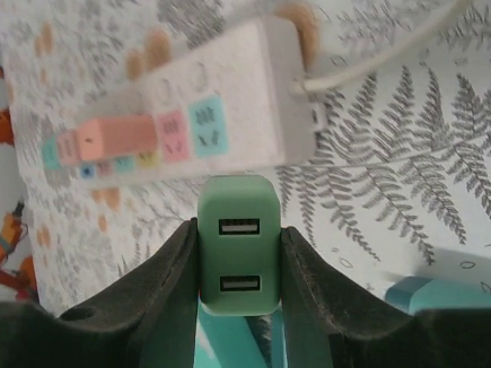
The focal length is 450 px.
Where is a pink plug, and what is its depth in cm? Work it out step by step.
Pixel: (121, 136)
Opposite edges: (77, 142), (155, 129)
Apparent size = sqrt((155 - 77)^2 + (142 - 129)^2) = 79 px
True size: about 5.7 cm
Depth = focal length * true size / apparent size = 450 * 5.7 / 79 = 32.5 cm
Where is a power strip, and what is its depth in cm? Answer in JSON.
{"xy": [220, 107], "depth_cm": 26.0}
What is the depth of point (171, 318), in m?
0.076
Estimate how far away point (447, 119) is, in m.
0.192
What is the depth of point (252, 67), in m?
0.234
